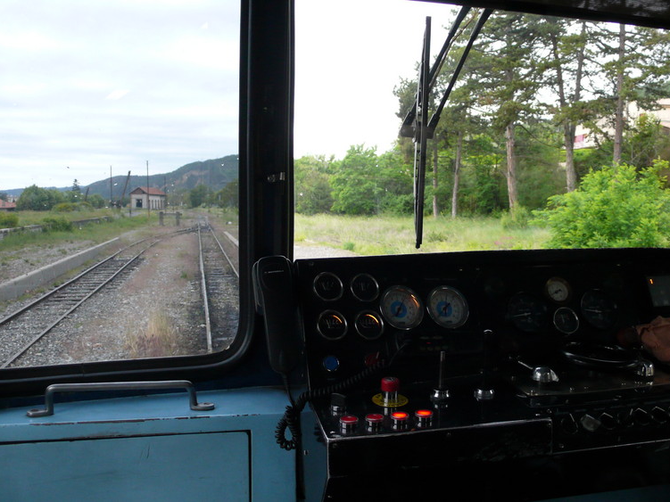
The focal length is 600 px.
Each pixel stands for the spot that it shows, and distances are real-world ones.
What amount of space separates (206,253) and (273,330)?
46 cm

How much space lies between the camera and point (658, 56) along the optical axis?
227 cm

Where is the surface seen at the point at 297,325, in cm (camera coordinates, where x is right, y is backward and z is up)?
(-11, -173, -21)

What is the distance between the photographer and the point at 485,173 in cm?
201

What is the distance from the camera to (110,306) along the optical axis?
6.10 feet

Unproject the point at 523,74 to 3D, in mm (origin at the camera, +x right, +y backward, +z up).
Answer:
(653, -2054, 612)

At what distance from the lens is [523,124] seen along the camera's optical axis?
2.05 metres

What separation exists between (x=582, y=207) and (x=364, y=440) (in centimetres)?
144

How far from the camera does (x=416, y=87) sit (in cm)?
192

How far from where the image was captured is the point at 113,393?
1819 millimetres

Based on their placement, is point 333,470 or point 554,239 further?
point 554,239

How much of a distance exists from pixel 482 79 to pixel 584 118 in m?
0.44

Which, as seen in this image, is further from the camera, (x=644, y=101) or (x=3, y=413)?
(x=644, y=101)

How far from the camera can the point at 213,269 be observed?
6.43 feet

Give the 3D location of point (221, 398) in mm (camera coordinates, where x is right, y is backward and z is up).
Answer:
(-346, -1853, -451)

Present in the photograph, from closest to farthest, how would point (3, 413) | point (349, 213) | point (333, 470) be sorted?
point (333, 470), point (3, 413), point (349, 213)

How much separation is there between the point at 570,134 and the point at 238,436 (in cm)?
151

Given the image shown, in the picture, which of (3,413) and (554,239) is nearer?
(3,413)

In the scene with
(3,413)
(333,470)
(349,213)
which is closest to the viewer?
(333,470)

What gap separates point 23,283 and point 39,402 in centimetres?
34

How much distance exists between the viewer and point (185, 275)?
6.39 ft

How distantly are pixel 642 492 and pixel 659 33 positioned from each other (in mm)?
1673

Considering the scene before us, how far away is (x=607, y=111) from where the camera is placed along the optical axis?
2171 mm
